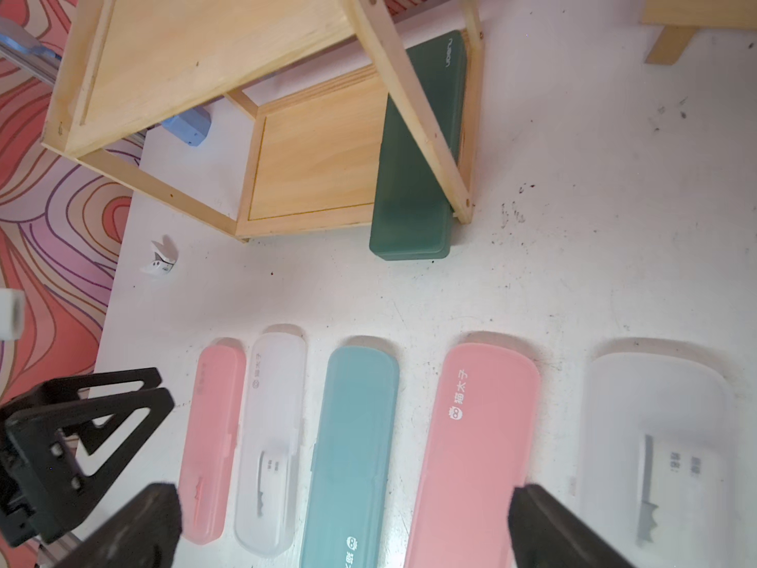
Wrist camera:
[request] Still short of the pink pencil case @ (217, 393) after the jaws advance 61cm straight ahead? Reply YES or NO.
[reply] NO
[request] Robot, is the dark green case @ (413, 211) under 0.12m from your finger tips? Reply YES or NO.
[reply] NO
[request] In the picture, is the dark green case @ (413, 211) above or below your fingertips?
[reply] above
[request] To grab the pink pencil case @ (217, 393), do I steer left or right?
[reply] left
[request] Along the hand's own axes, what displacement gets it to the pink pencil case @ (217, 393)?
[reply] 17.2cm left, 20.0cm down and 28.7cm forward
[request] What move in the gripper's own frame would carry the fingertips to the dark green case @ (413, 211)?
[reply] 5.3cm right, 2.3cm up and 24.7cm forward
